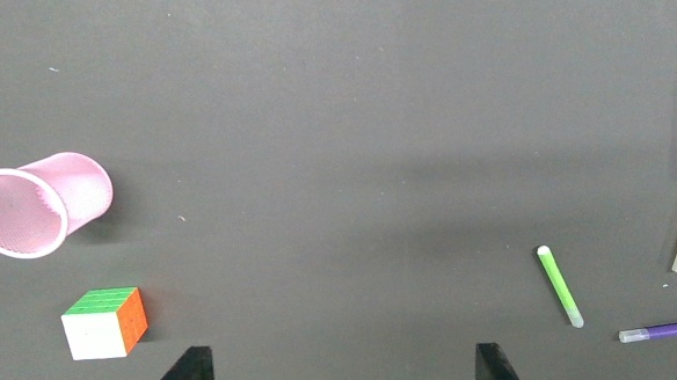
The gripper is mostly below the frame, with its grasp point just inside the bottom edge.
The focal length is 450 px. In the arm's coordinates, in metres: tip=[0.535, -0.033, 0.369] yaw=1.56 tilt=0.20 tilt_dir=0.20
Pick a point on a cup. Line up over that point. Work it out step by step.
Cup: at (55, 194)
Spot straight below the gripper: (351, 167)
Gap right in the picture ≈ -0.278 m
Gap up in the picture ≈ 0.002 m
Picture right, in the arm's axes = (cos(yaw), sin(yaw)) = (cos(1.56), sin(1.56)) = (0.011, 1.000)
Picture up, in the arm's axes = (-sin(yaw), cos(yaw)) = (-1.000, 0.011)
Move = gap right × picture right + gap up × picture up = -0.278 × (0.011, 1.000) + 0.002 × (-1.000, 0.011) = (-0.005, -0.278) m
Goal = tip + move = (0.535, -0.033) + (-0.005, -0.278) = (0.530, -0.311) m
Distance to move = √((-0.005)² + (-0.278)²) = 0.278 m
Lined up already (within 0.02 m)? 0.278 ≥ 0.02, so no
